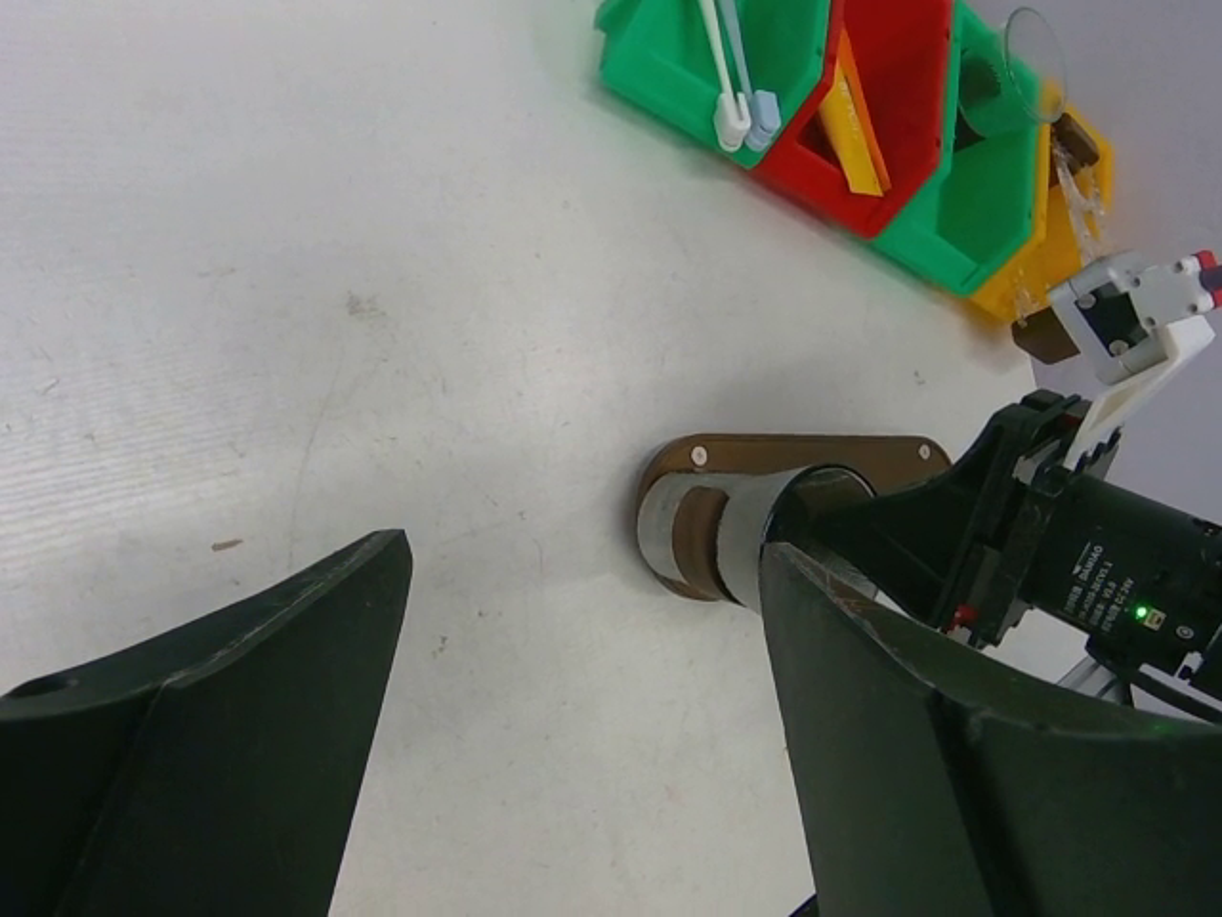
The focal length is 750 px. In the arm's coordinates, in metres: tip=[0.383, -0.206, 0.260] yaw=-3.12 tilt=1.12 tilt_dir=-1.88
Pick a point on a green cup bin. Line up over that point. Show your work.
Green cup bin: pixel (778, 56)
Going straight down, the gripper lands at: (311, 560)
Error right in the picture ≈ 0.252 m
Error up in the picture ≈ 0.324 m
Picture right, in the arm's axes = (cos(yaw), sin(yaw)) = (cos(-3.12), sin(-3.12)) = (-1.000, -0.022)
Picture up, in the arm's axes = (-sin(yaw), cos(yaw)) = (0.022, -1.000)
Move = error right · picture right + error up · picture up = 0.252 · (-1.000, -0.022) + 0.324 · (0.022, -1.000) = (-0.245, -0.330) m
New position = tip + move = (0.383, -0.206) + (-0.245, -0.330) = (0.138, -0.536) m
Distance to move = √((-0.245)² + (-0.330)²) = 0.411 m
Lined up before the move (within 0.02 m)? 0.411 ≥ 0.02, so no
